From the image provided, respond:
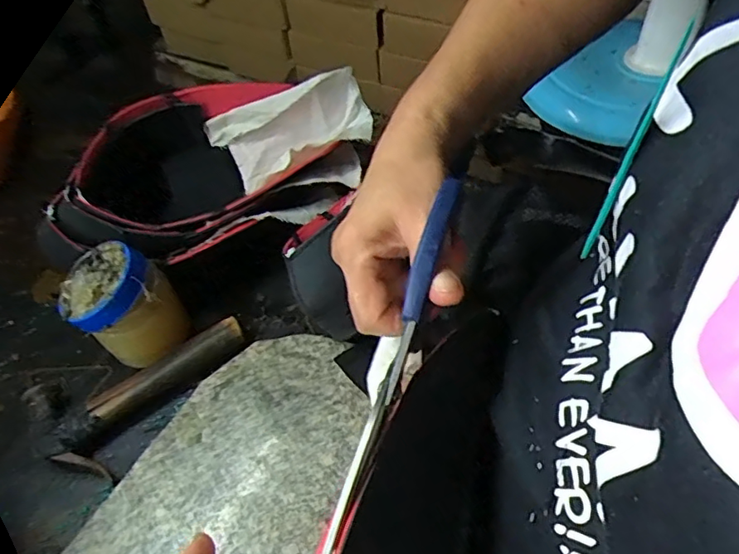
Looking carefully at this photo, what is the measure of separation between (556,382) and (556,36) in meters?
0.203

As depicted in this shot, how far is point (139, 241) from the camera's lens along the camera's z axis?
48.7cm

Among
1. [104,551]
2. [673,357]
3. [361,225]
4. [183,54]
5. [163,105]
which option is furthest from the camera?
[183,54]

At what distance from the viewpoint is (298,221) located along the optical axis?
21.45 inches

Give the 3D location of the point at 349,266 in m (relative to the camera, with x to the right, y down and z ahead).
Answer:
(-0.010, -0.005, 0.283)

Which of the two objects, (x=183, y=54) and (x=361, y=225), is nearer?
(x=361, y=225)

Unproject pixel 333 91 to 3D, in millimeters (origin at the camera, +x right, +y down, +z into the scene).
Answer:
(-37, -191, 569)

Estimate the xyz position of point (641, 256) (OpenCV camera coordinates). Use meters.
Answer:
(0.099, -0.007, 0.200)

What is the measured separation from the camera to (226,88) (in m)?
0.548

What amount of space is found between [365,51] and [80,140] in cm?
65.7

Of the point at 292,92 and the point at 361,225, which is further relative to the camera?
the point at 292,92

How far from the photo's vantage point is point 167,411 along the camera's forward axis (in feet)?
1.573

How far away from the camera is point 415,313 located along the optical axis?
0.253 metres

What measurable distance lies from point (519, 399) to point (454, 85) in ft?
0.554

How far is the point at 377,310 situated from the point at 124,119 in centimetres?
38.7

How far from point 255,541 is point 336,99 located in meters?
0.417

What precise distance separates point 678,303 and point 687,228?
2.6 cm

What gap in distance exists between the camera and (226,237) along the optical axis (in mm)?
508

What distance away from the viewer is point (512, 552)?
0.250 metres

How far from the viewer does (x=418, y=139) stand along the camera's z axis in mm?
293

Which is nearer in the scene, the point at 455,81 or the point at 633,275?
the point at 633,275

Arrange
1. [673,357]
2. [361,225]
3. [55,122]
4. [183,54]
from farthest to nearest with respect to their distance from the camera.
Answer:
[183,54], [55,122], [361,225], [673,357]

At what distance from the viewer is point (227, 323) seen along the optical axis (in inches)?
19.66
